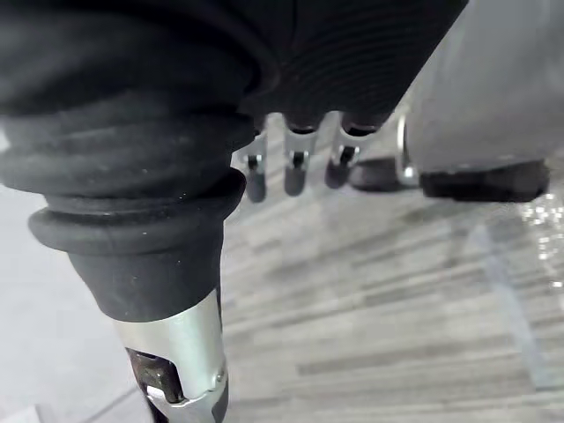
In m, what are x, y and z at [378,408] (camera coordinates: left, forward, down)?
(-0.249, 0.650, 0.451)

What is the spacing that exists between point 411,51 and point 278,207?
63.5 cm

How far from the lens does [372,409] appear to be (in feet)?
2.16

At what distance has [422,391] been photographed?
0.60m

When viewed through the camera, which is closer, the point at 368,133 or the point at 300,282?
the point at 368,133

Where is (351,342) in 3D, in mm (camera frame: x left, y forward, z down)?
(-185, 660, 295)

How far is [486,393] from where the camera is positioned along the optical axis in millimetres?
540

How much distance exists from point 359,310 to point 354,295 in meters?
0.04

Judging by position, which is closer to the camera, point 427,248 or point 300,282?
point 427,248

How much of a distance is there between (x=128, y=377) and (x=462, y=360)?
0.95 meters

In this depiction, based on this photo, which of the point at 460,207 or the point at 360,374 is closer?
the point at 460,207

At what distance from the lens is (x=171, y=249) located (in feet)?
0.20

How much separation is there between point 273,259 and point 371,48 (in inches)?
26.78

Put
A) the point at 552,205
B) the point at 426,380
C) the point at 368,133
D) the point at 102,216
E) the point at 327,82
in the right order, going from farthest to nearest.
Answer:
the point at 426,380, the point at 552,205, the point at 368,133, the point at 327,82, the point at 102,216

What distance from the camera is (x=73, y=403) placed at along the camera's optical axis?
2.405 feet

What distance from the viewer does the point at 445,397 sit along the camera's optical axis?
0.58 meters

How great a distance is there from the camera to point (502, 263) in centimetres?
50.6

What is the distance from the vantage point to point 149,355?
0.253ft

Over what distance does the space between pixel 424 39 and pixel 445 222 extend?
56.6cm

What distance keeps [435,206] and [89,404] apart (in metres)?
1.05

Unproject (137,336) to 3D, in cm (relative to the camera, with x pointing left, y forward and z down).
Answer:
(3.8, 7.4, 3.1)

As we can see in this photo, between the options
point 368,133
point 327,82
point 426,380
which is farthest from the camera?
point 426,380

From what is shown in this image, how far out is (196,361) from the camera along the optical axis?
0.08m
